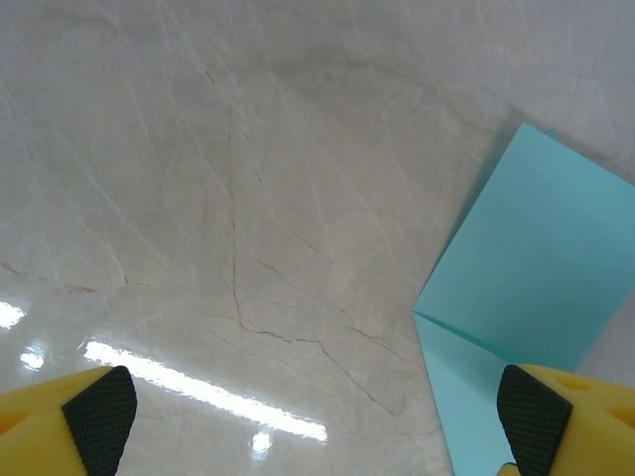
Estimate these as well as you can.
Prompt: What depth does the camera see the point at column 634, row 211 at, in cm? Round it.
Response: 21 centimetres

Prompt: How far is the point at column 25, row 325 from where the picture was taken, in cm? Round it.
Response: 14 centimetres

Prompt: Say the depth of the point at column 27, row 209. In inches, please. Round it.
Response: 5 inches

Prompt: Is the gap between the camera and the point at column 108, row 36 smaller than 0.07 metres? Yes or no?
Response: no

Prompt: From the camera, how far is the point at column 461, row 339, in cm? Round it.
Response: 20 centimetres

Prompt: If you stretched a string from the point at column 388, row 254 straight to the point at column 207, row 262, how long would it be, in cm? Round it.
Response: 8 centimetres

